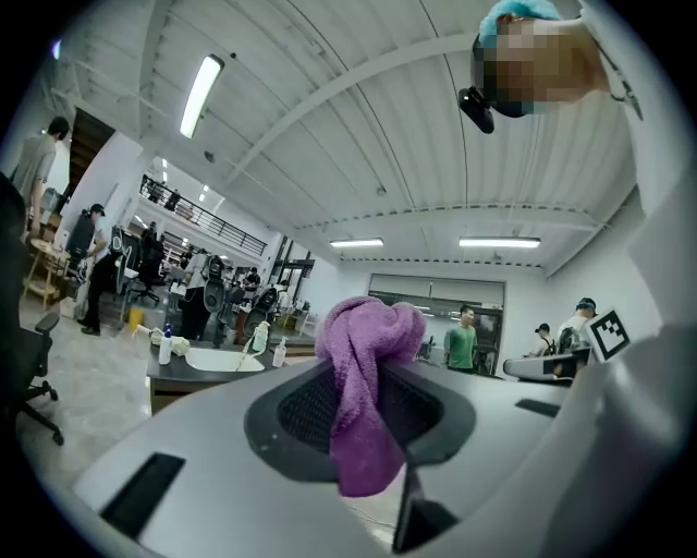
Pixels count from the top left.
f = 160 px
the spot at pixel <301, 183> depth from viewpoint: 7.4 ft
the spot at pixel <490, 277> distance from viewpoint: 10.2 ft
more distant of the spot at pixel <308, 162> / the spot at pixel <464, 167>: The spot at pixel <308, 162>
